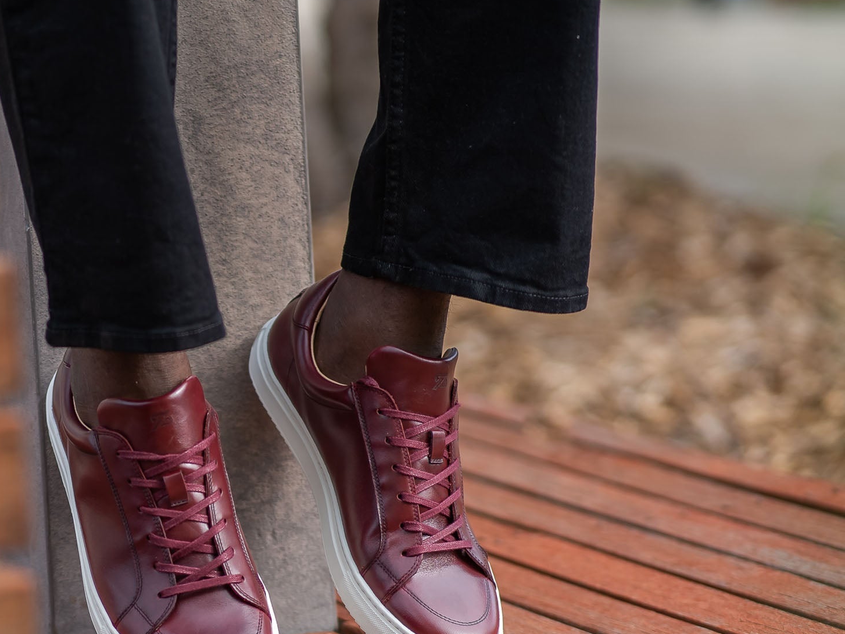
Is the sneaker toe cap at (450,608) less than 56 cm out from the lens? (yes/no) no
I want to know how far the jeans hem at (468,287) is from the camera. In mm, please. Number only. 1317
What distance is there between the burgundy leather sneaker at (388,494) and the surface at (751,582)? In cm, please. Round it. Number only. 37
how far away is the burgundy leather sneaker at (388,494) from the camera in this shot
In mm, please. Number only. 1336
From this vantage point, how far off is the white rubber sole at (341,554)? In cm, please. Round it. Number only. 135
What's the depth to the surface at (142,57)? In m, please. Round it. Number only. 1.16
